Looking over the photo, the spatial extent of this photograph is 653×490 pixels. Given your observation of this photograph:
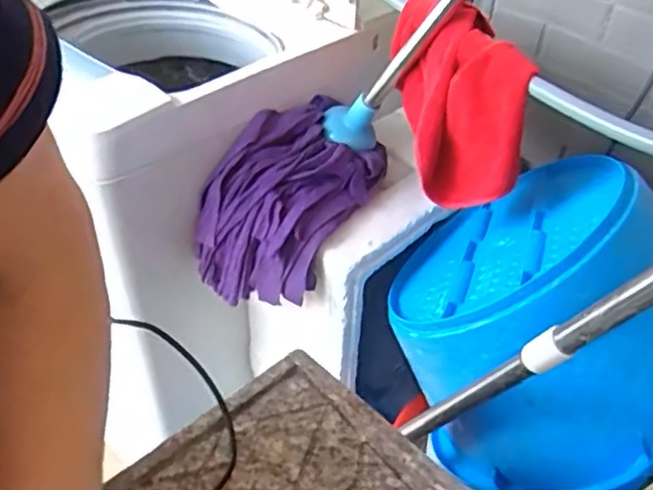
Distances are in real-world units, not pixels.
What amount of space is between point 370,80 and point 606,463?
1.973 feet

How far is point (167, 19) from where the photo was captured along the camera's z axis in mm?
1157

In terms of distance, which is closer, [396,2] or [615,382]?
[615,382]

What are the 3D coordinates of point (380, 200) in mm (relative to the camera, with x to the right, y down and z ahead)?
(69, -55, 831)

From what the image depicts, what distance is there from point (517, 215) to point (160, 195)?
1.501 ft

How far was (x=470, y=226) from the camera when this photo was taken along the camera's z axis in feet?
2.655

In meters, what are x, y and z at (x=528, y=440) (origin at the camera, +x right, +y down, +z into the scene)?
(0.189, 0.183, 0.612)

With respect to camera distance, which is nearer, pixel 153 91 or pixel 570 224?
pixel 570 224

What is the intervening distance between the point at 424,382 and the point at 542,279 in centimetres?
19.7

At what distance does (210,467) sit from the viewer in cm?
50.9

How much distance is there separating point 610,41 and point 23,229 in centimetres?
69.0

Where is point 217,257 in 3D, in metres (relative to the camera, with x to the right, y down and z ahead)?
(-0.131, 0.016, 0.813)

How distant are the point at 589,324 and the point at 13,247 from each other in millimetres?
370

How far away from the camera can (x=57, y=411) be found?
0.368 metres

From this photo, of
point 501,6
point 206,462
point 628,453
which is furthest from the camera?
point 501,6

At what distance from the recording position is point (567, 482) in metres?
0.602

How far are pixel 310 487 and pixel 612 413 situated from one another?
27.1 centimetres

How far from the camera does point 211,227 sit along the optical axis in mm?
799

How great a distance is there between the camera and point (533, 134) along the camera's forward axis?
0.871 metres

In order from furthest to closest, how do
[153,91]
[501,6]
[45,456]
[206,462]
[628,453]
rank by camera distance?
[501,6] > [153,91] > [628,453] > [206,462] > [45,456]

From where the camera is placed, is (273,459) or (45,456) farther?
(273,459)

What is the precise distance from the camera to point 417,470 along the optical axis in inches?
19.89

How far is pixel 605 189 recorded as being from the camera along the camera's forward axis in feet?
2.128
